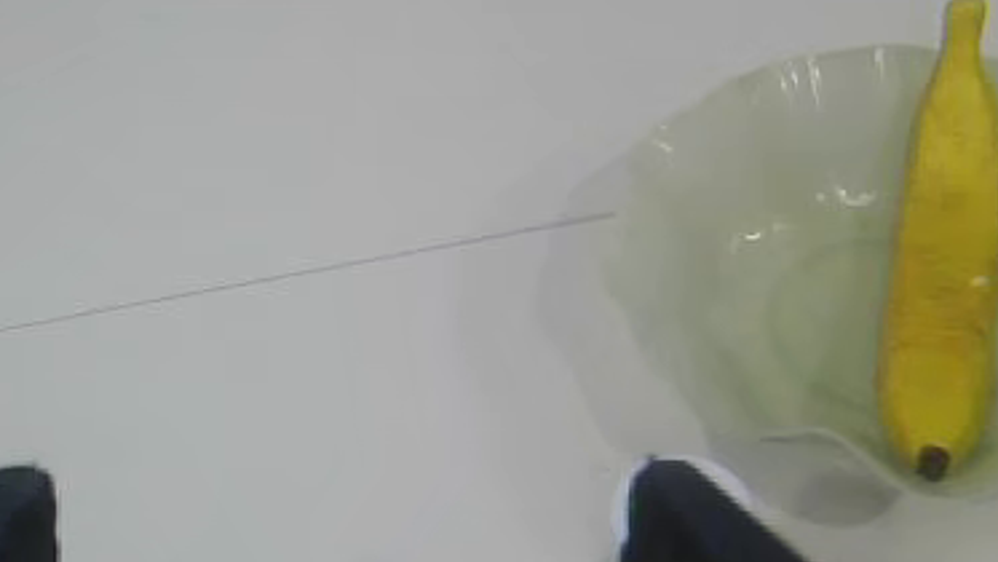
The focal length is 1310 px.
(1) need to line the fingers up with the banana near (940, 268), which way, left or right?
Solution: right
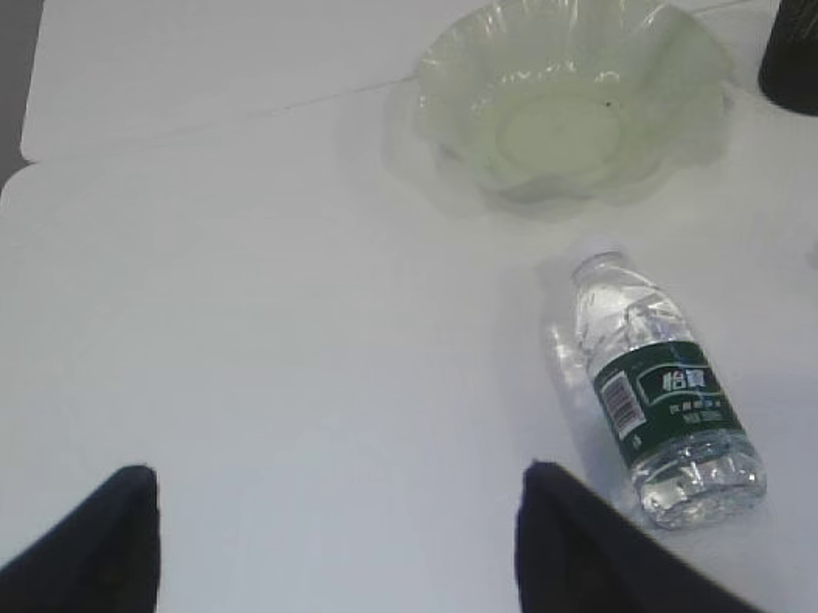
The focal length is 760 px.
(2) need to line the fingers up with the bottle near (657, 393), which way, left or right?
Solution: right
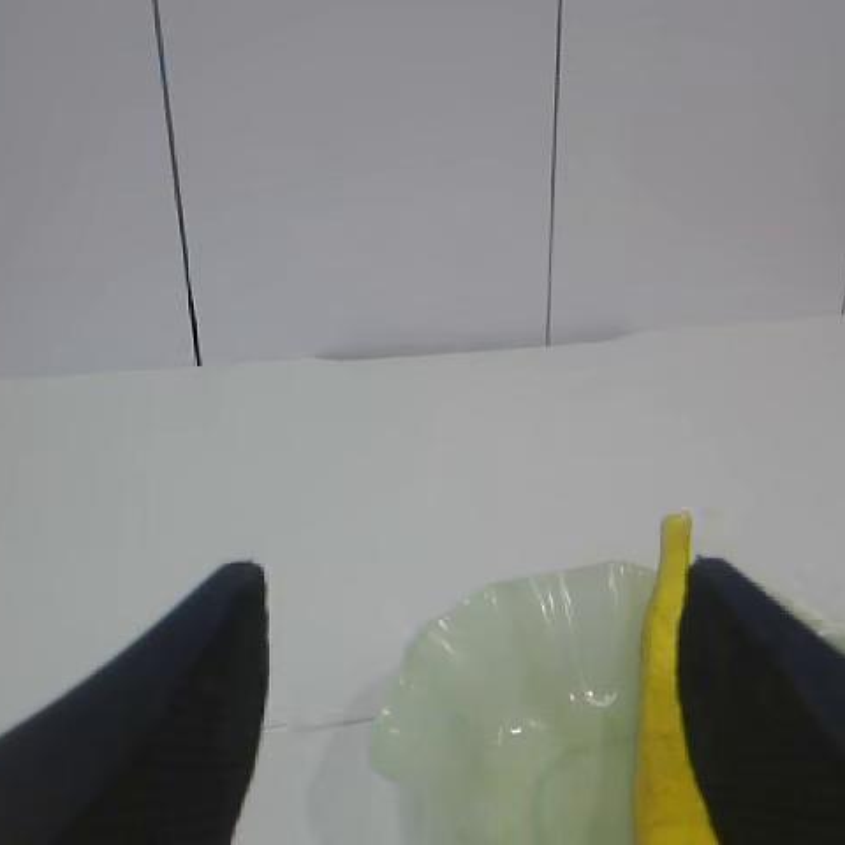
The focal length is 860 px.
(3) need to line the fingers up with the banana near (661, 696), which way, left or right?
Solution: right
